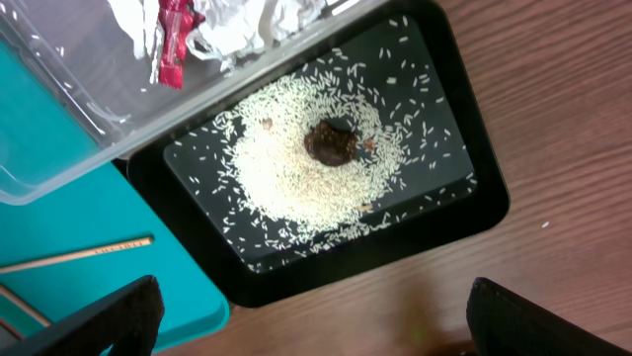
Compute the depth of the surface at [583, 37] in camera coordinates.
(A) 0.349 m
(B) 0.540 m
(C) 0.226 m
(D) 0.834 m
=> C
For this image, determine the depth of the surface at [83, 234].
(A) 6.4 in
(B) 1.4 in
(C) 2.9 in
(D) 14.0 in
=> D
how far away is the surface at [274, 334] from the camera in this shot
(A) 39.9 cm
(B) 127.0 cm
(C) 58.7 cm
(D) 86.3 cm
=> A
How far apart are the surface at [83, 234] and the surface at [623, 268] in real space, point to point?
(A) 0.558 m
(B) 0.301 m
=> A
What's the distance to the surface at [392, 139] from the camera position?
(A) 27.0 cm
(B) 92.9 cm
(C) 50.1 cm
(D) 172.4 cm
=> A
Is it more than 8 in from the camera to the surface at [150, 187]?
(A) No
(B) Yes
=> B
